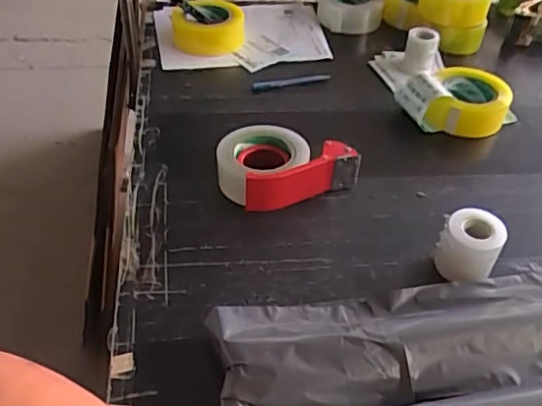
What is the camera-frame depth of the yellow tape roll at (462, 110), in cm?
87.8
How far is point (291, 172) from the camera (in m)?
0.719
